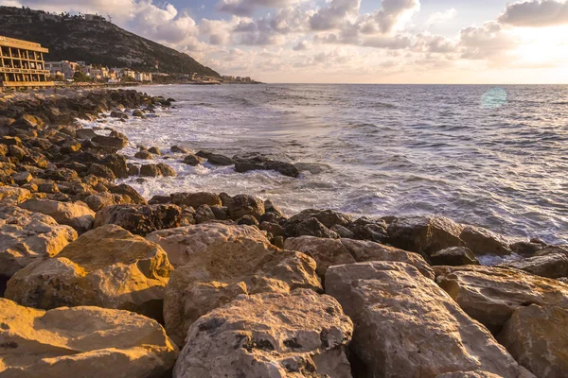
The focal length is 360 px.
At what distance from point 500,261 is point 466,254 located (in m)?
1.68

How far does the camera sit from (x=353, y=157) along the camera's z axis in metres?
17.3

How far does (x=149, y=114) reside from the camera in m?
32.7

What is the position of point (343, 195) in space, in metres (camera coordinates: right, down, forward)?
(1.85, 0.19, 11.26)

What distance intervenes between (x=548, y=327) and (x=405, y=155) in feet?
50.2

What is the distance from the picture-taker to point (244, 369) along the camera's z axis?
2.07 meters

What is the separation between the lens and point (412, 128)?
28219 millimetres

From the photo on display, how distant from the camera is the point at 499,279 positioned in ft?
13.7

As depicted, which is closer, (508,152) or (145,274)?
(145,274)

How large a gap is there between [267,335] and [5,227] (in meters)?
3.66

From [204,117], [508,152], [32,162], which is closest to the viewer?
[32,162]

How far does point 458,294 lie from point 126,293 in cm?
333

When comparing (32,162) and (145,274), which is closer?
(145,274)

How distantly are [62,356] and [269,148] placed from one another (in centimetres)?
1737

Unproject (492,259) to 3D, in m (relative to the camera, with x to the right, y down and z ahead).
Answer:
(4.24, 1.43, 7.31)

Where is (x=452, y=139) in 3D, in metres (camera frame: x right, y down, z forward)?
(10.70, -3.16, 22.94)

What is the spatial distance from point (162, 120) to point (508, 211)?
26.2 m

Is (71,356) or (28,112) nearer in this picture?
(71,356)

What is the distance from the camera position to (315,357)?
2.41 meters

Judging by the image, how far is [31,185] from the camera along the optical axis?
7641mm

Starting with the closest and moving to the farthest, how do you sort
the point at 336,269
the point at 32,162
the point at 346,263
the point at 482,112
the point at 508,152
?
1. the point at 336,269
2. the point at 346,263
3. the point at 32,162
4. the point at 508,152
5. the point at 482,112

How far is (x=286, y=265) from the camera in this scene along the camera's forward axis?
12.3ft

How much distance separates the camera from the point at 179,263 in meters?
4.23
